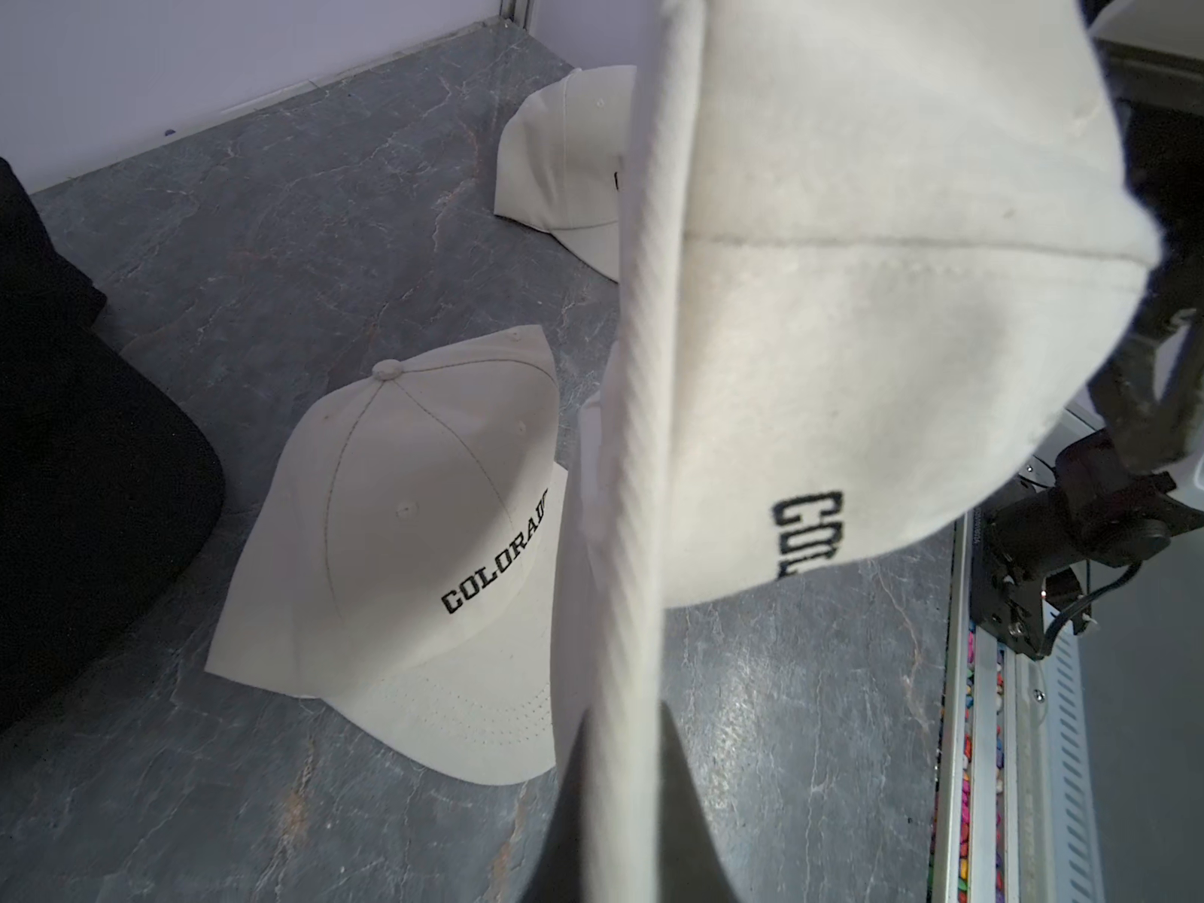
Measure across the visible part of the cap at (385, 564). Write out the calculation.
Actual span ≈ 18.0 cm
Endpoints: (379, 738), (393, 360)
Span in the image = √((393 − 379)² + (738 − 360)²) = 378 px
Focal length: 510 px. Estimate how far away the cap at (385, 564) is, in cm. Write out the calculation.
Distance from the camera = focal length × actual span / span in the image = 510 × 18.0 / 378 = 24.3 cm
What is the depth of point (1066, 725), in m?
0.42
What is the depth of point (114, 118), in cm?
36.4
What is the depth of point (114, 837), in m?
0.21
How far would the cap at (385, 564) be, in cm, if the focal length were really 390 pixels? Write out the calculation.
Distance from the camera = focal length × actual span / span in the image = 390 × 18.0 / 378 = 18.6 cm
